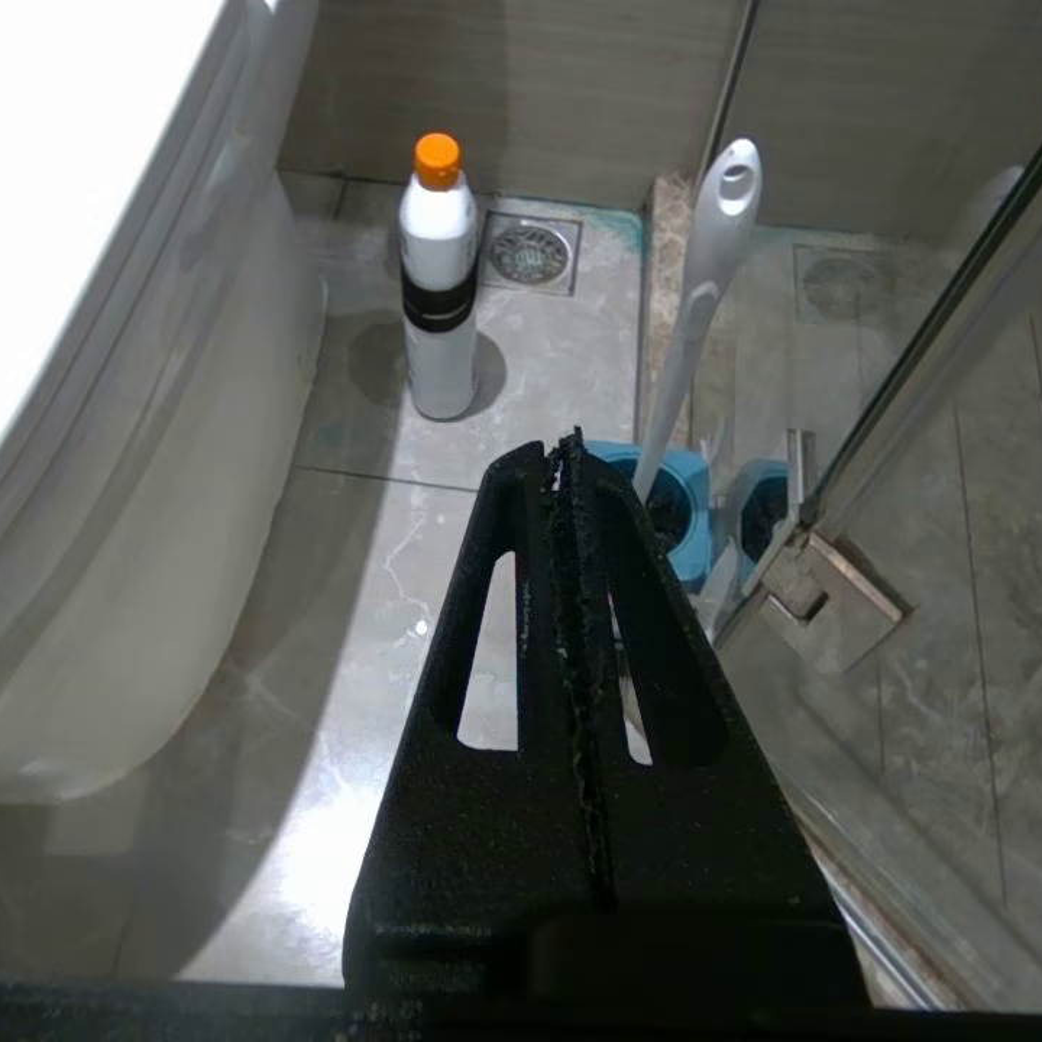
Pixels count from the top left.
Would you mind estimating how wide the cleaner located at column 440, row 229 is? Report lengths in inches.
2.2 in
How long would a straight line from the orange cap located at column 434, row 157 to the cleaner located at column 440, row 229 be? Report lengths in inches.
1.9 in
